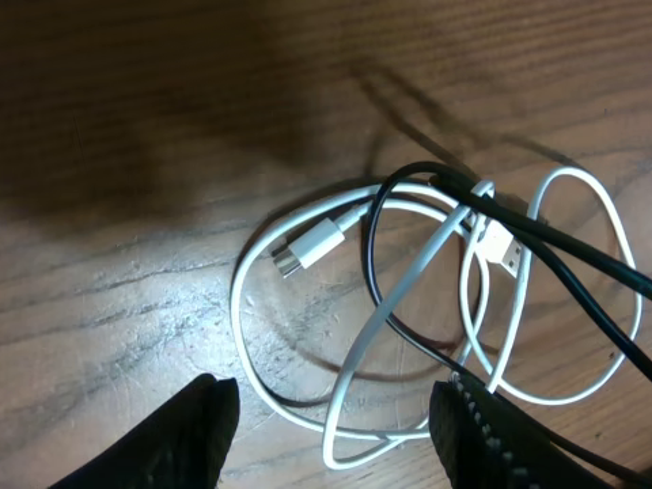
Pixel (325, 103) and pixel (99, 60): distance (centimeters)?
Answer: About 6.3 centimeters.
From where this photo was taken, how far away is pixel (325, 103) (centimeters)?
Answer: About 13.7 centimeters.
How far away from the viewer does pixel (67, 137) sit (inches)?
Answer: About 4.7 inches.
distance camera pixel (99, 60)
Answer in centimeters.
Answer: About 11.7 centimeters.
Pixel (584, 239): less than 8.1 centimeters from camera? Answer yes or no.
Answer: No.
